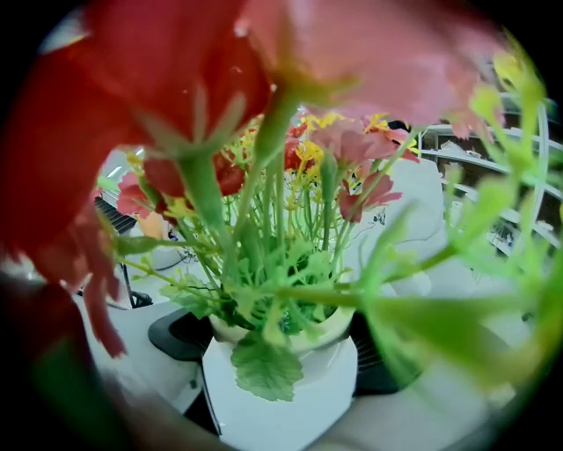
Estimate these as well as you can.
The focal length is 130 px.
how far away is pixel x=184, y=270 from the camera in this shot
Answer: 1.27 meters
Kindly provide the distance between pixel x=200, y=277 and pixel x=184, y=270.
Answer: 0.31 meters
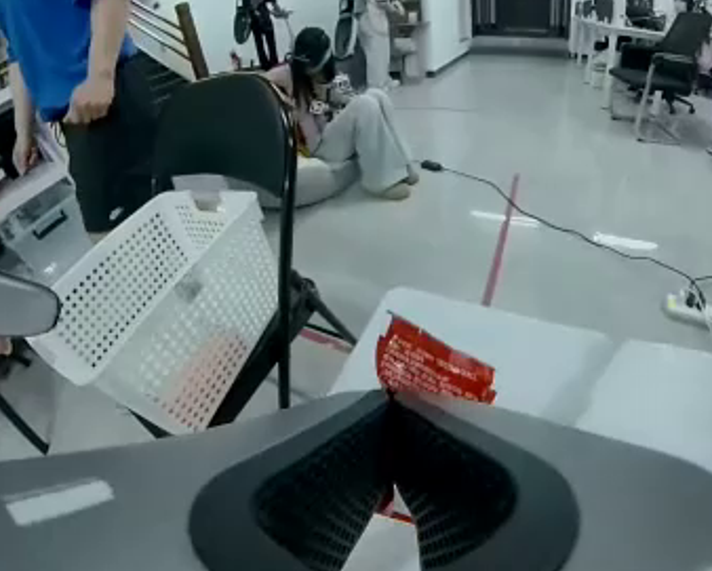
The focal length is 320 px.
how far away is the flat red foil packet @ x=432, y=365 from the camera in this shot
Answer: 0.12 meters
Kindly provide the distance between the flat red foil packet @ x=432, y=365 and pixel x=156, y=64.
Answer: 5.39 meters
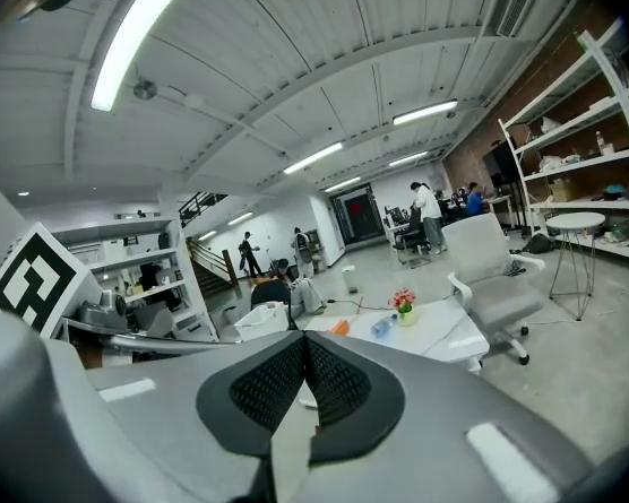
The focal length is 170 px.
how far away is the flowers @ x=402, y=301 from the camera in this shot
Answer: 0.81 meters
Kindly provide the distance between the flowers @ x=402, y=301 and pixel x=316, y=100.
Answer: 2.63 meters
